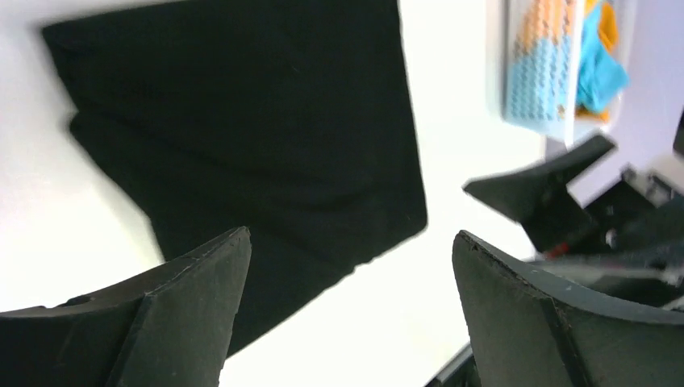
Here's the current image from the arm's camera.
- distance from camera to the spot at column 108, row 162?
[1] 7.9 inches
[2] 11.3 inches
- [1]
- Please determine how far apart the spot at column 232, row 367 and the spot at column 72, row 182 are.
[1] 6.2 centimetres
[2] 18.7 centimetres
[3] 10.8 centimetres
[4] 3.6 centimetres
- [2]
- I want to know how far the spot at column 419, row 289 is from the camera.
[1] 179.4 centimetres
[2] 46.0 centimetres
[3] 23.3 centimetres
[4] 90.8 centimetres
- [2]
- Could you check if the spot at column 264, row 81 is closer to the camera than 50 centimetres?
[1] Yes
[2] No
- [1]
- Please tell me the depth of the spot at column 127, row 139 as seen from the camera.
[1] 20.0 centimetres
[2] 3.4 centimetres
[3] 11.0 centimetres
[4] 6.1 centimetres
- [1]
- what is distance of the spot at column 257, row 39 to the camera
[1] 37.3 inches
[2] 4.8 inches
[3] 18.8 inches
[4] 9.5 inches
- [4]
